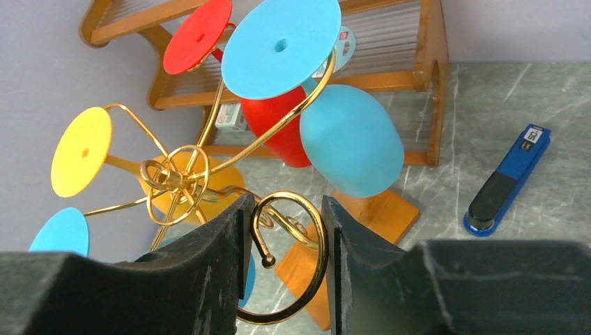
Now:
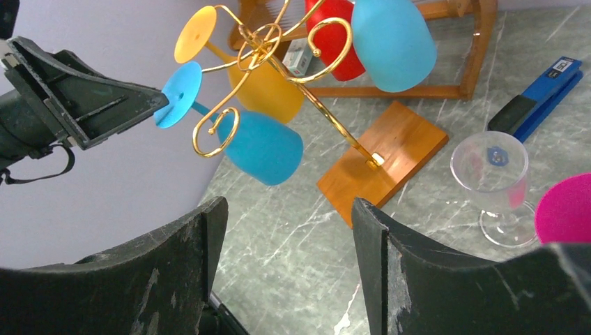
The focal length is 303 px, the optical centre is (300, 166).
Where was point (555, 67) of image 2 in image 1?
[526, 137]
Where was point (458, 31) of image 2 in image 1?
hidden
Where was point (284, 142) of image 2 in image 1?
hidden
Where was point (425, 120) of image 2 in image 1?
[391, 191]
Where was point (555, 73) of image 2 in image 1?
[528, 145]
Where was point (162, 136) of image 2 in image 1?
hidden
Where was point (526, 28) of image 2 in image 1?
[482, 84]
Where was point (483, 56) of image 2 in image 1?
[443, 115]
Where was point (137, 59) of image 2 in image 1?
[20, 136]
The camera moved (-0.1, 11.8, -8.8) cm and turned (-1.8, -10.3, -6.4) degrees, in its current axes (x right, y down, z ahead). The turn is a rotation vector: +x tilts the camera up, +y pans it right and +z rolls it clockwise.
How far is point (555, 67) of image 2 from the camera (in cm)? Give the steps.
Match in image 1: (526, 137)
Lens distortion: small
Corrected for the turn = (526, 137) rotated by (1.8, 10.3, 6.4) degrees = (629, 155)
Parallax in y = 155 − 67 = 88 px
Pixels from centre = 155 − 166 = -11 px
Depth = (focal length × move down − pixels from centre × move ahead) ÷ parallax = (303 × 11.8 − (-11) × (-8.8)) ÷ 88 = (3575.4 − 96.8) ÷ 88 = 3478.6 ÷ 88 = 39.5 cm
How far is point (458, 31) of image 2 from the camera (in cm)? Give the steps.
Match in image 1: hidden, so can't triangulate
Depth by eye ≈ 53.6 cm
